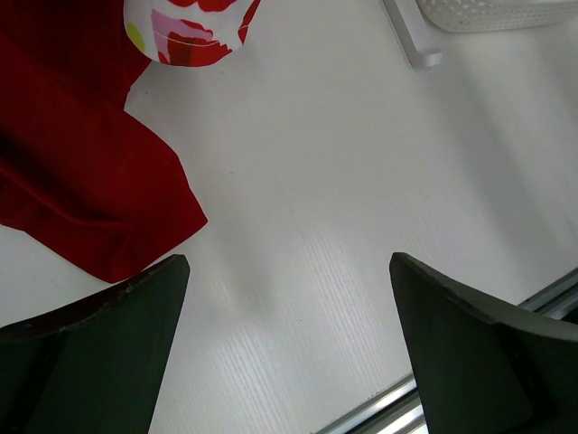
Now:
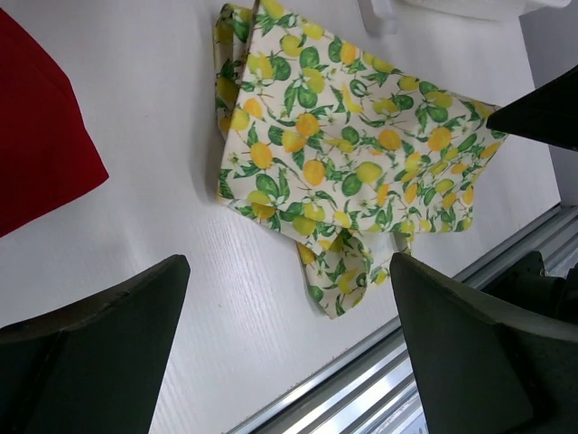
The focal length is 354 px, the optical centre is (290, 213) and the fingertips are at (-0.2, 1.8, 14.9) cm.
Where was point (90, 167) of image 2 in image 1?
[193, 215]
